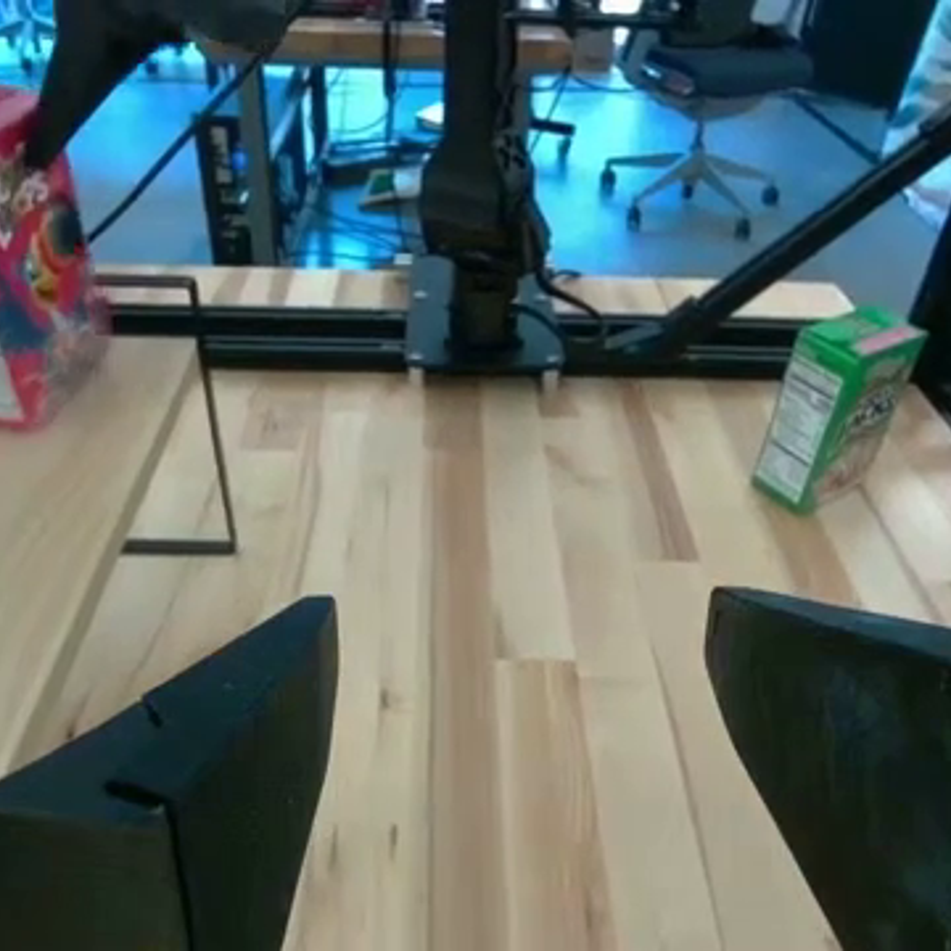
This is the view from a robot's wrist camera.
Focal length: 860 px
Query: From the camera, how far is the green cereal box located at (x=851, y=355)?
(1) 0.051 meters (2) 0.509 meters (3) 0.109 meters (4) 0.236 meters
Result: (2) 0.509 meters
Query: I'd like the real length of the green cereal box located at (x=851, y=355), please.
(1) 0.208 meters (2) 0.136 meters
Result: (2) 0.136 meters
